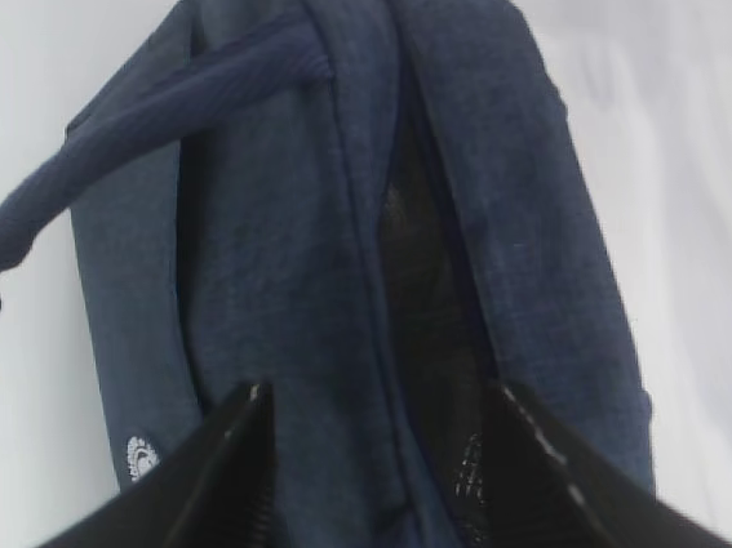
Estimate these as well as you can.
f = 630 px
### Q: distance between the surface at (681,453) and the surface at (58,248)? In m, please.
0.392 m

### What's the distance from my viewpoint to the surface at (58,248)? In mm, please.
258 mm

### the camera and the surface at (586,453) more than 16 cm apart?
nope

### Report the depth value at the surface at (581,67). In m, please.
0.458 m

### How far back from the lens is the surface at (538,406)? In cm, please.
11.3 cm

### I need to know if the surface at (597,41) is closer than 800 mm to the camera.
yep

